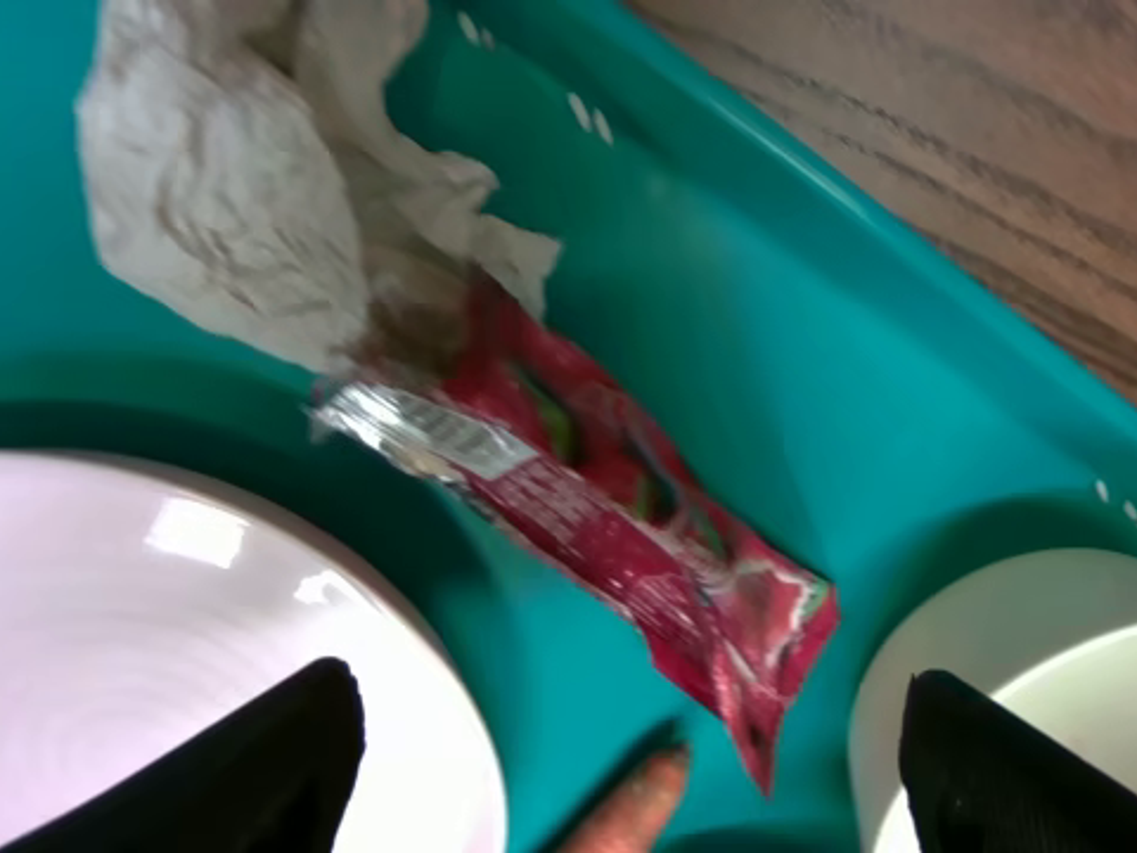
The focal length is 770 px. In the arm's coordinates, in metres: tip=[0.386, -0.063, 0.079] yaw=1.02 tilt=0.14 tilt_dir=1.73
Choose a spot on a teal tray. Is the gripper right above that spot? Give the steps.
Teal tray: at (903, 434)
Spot straight below the gripper: (592, 446)
Offset right in the picture ~ 0.072 m
Offset up in the picture ~ 0.001 m
Picture right, in the arm's axes = (cos(yaw), sin(yaw)) = (cos(1.02), sin(1.02)) = (0.523, 0.852)
Picture up, in the arm's axes = (-sin(yaw), cos(yaw)) = (-0.852, 0.523)
Move = offset right * picture right + offset up * picture up = 0.072 * (0.523, 0.852) + 0.001 * (-0.852, 0.523) = (0.037, 0.062) m
Target = tip + move = (0.386, -0.063) + (0.037, 0.062) = (0.423, -0.001) m
Distance to move = sqrt(0.037**2 + 0.062**2) = 0.072 m
Lined up (within 0.02 m)? 0.072 >= 0.02, so no
